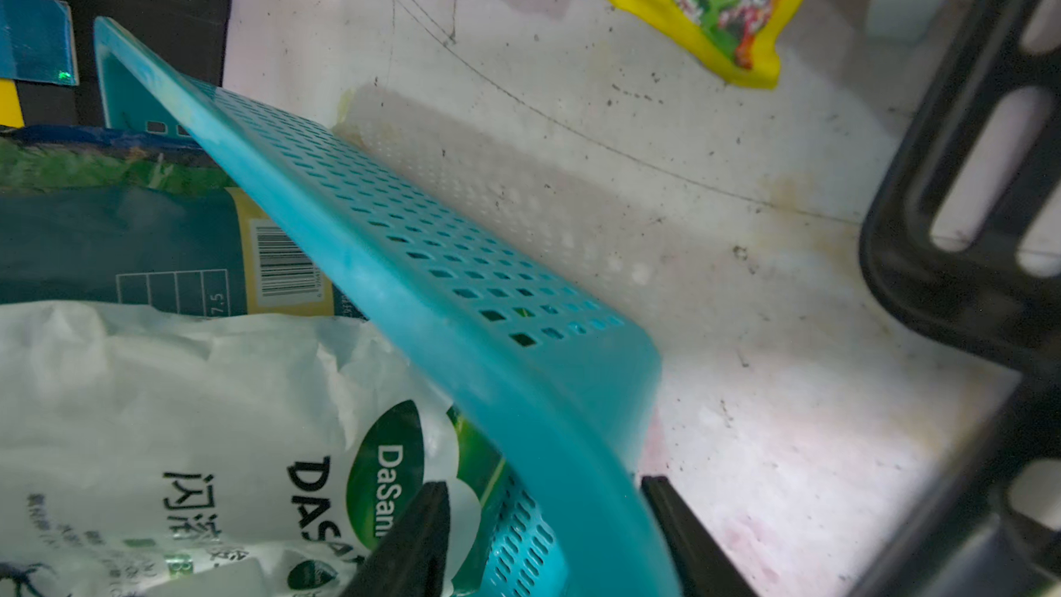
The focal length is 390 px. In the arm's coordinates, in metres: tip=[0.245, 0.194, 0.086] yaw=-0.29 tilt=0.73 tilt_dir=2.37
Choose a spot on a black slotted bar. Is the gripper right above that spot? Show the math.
Black slotted bar: at (987, 237)
Where the gripper would land: (662, 392)
Gap right in the picture: about 0.078 m
Gap up in the picture: about 0.060 m
Picture right, in the arm's axes = (cos(yaw), sin(yaw)) = (cos(-0.29), sin(-0.29)) = (0.958, -0.286)
Picture up, in the arm's axes = (-sin(yaw), cos(yaw)) = (0.286, 0.958)
Move = gap right * picture right + gap up * picture up = 0.078 * (0.958, -0.286) + 0.060 * (0.286, 0.958) = (0.092, 0.035) m
New position = tip + move = (0.245, 0.194) + (0.092, 0.035) = (0.337, 0.229) m
Length of the move = sqrt(0.092^2 + 0.035^2) = 0.098 m
Lined up (within 0.02 m)? 0.098 >= 0.02, so no
